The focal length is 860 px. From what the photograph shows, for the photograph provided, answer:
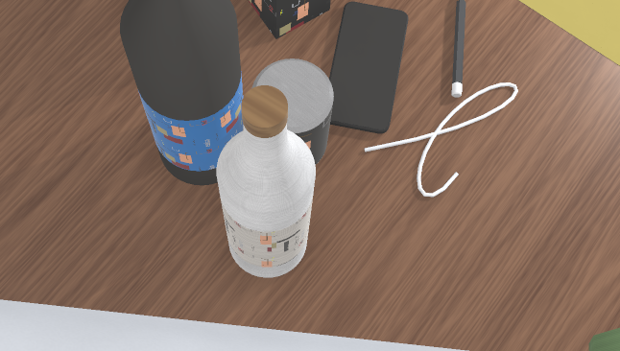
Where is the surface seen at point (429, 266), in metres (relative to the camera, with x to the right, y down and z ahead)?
(0.115, 0.087, 0.826)

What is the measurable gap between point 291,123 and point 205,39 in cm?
15.7

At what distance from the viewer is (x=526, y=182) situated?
2.822ft

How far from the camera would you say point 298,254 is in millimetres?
790

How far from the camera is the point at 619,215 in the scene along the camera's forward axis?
2.794 ft

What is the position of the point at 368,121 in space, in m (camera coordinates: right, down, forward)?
(0.059, -0.055, 0.868)

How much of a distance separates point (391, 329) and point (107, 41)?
41.7 cm

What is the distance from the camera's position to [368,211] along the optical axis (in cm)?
84.3

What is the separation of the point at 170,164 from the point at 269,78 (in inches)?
5.25

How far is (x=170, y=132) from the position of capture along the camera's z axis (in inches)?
28.81

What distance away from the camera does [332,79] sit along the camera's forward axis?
88.3 cm

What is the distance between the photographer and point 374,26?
0.908 metres

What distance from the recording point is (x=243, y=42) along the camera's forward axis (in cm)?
90.4
